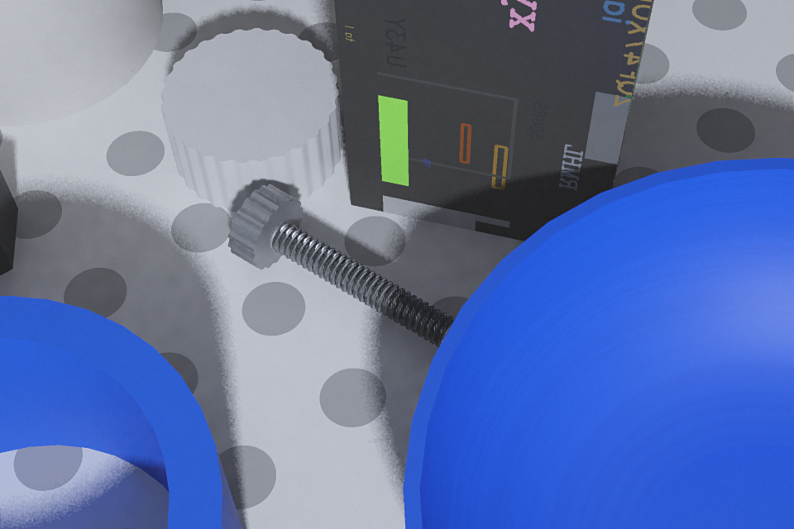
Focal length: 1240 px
How far away from the viewer does the surface at 99,91 sit?
A) 0.952 m B) 0.670 m C) 0.472 m D) 0.332 m
D

Estimate how far from the lens the cap located at 253,116 is.
A) 0.177 m B) 0.103 m C) 0.304 m D) 0.060 m
C

What distance is the surface at 42,81 from the camera at?
A) 0.091 m B) 0.319 m C) 0.171 m D) 0.049 m
B

If you measured from the camera, how much farther would the surface at 401,136 be than the surface at 143,421?
A) 0.022 m B) 0.047 m C) 0.100 m
B

